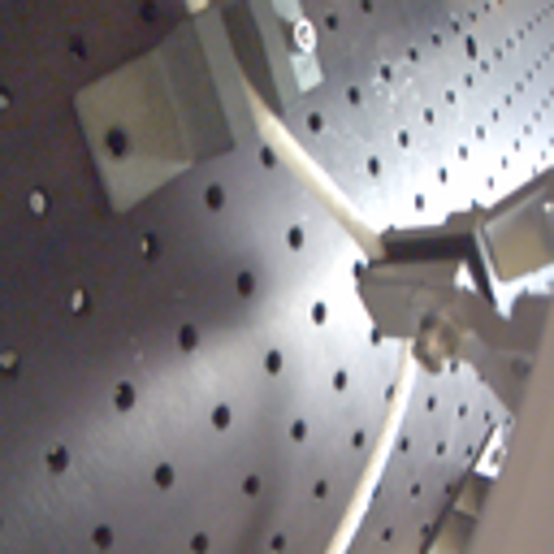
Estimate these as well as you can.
Query: How far into the scene is the surface at (218, 313), counting from the camera? Roughly is fine. Write numbers in words.
Result: Fifteen centimetres.
Query: How far into the scene is the surface at (296, 283), counting from the camera? Roughly is fine. Write numbers in words.
Result: Sixteen centimetres.
Query: How far into the scene is the surface at (387, 521), counting from the camera? Roughly is fine. Write numbers in words.
Result: Twenty centimetres.
Query: How far into the scene is the surface at (205, 387), counting from the camera? Roughly is fine. Write numbers in words.
Result: Fourteen centimetres.
